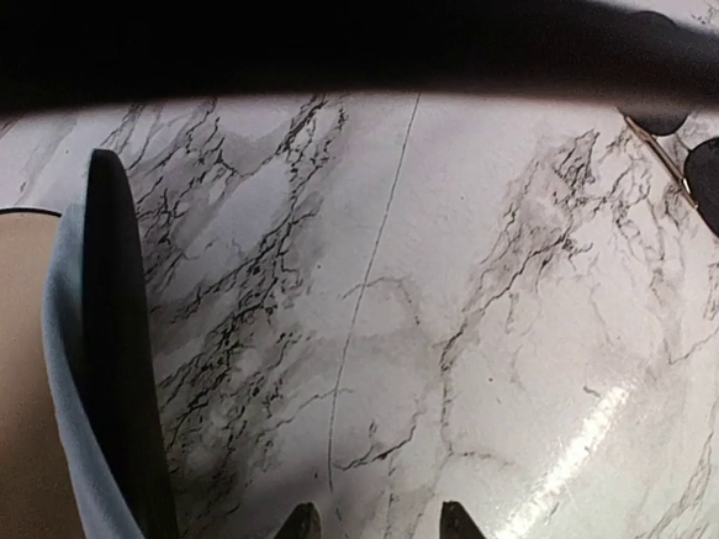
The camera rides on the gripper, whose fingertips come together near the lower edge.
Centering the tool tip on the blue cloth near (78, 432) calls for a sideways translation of 7.5 centimeters to the left.
